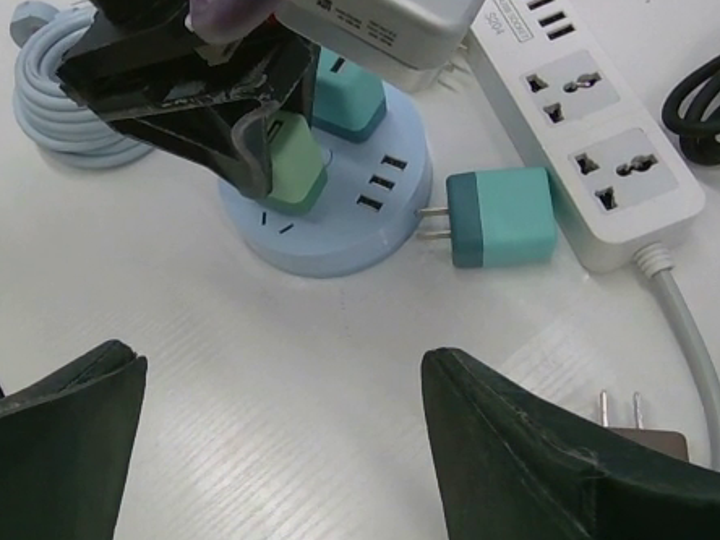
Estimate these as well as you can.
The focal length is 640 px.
gripper needs to avoid the hub — move left or right? left
If we drive the gripper forward 22 centimeters, do the fingertips go past the point where they'd be even with the white power strip? Yes
Moving the hub toward the white power strip: is that a move to the left or to the right in this view? right
